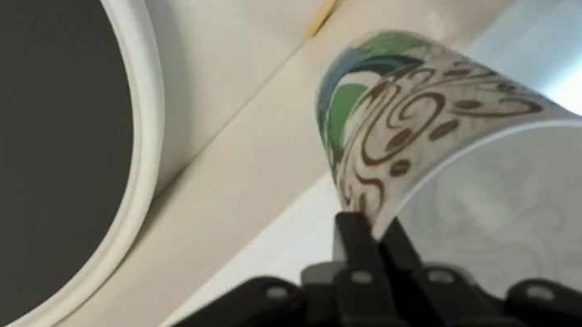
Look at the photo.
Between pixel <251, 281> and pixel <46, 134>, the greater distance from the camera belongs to pixel <46, 134>.
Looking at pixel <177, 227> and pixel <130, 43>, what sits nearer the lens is pixel <130, 43>.
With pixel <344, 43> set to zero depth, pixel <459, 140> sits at -18.8 cm.
